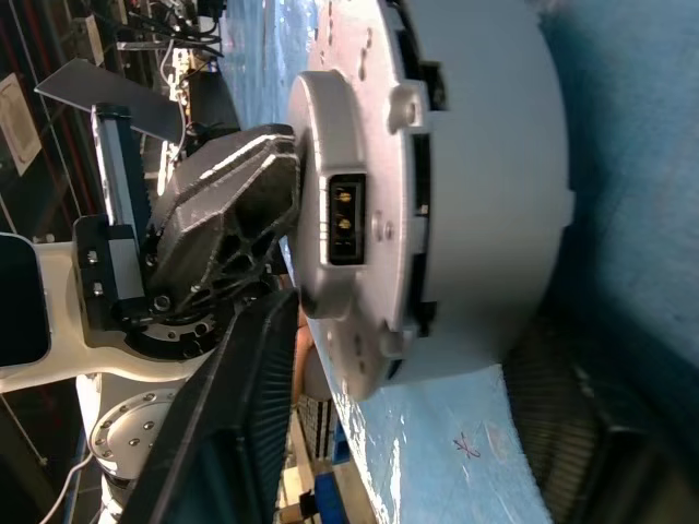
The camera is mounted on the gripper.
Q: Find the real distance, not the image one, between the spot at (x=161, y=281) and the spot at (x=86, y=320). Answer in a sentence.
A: My estimate is 0.030 m.
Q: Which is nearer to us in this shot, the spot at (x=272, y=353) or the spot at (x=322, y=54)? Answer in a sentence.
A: I'd say the spot at (x=272, y=353).
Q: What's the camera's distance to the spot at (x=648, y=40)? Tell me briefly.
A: About 0.064 m from the camera.
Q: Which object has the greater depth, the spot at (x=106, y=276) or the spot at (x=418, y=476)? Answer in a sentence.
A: It would be the spot at (x=418, y=476).
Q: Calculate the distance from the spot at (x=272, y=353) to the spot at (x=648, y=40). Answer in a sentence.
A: It comes to 0.077 m.
